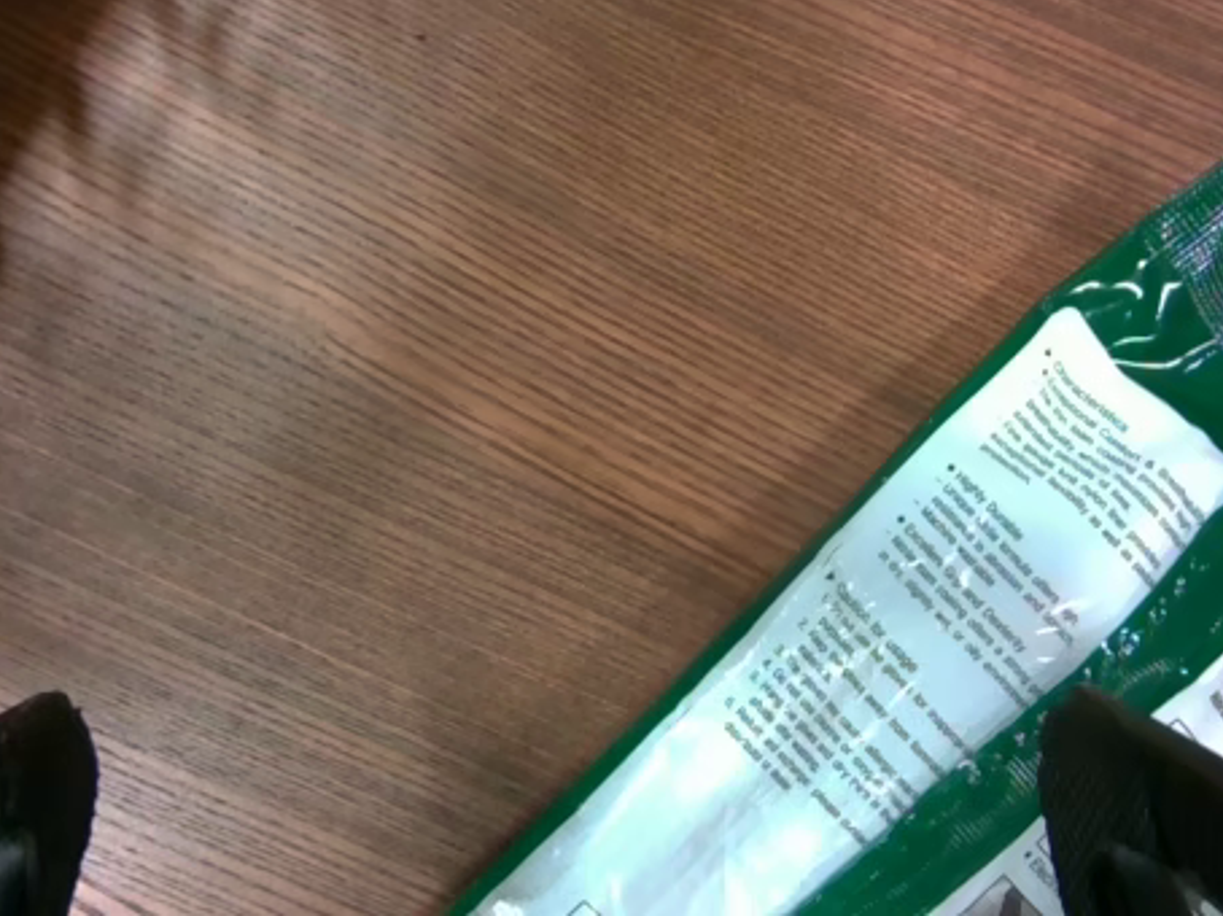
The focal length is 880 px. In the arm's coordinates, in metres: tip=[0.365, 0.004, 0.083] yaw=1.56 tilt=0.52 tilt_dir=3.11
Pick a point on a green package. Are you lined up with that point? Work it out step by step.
Green package: at (1151, 526)
Where the gripper would land: (573, 617)
Error right in the picture ≈ 0.119 m
Error up in the picture ≈ 0.021 m
Picture right, in the arm's axes = (cos(yaw), sin(yaw)) = (cos(1.56), sin(1.56)) = (0.011, 1.000)
Picture up, in the arm's axes = (-sin(yaw), cos(yaw)) = (-1.000, 0.011)
Move = error right × picture right + error up × picture up = 0.119 × (0.011, 1.000) + 0.021 × (-1.000, 0.011) = (-0.020, 0.119) m
Target = tip + move = (0.365, 0.004) + (-0.020, 0.119) = (0.345, 0.123) m
Length of the move = √((-0.020)² + 0.119²) = 0.121 m
Lined up (within 0.02 m)? 0.121 ≥ 0.02, so no
